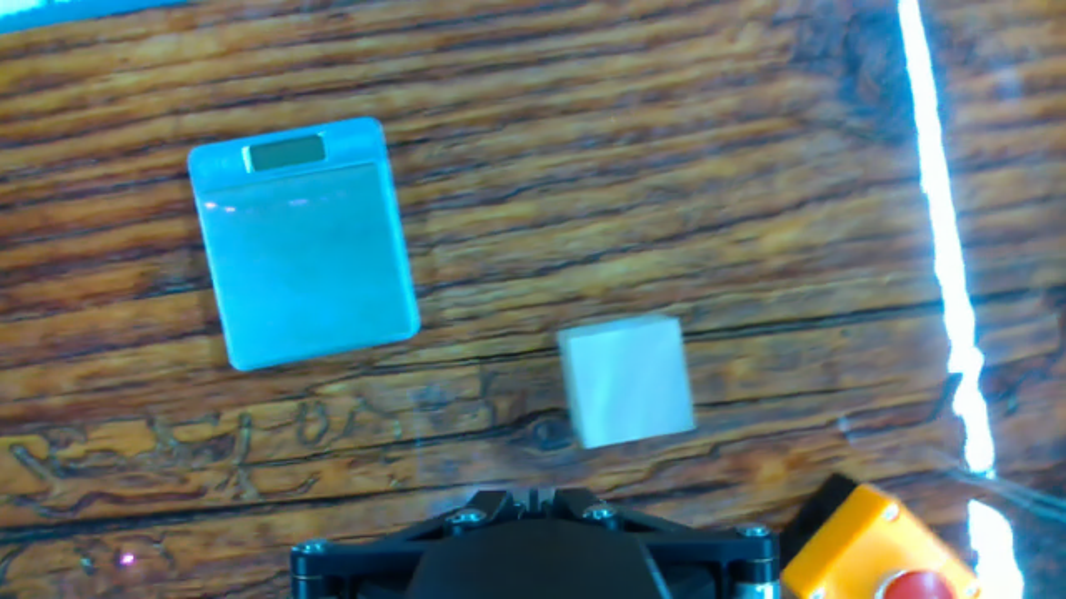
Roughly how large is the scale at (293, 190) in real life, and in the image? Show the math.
True span: about 12.6 cm
Opposite edges: (282, 132), (326, 354)
Apparent span = sqrt((326 - 282)^2 + (354 - 132)^2) = 226 px
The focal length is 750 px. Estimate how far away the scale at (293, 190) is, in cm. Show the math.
Distance = focal length * true span / apparent span = 750 * 12.6 / 226 = 41.8 cm
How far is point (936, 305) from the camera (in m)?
0.461
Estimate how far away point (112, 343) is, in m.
0.428
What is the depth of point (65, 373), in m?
0.426
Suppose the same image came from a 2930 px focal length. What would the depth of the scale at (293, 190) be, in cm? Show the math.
Distance = focal length * true span / apparent span = 2930 * 12.6 / 226 = 163.4 cm
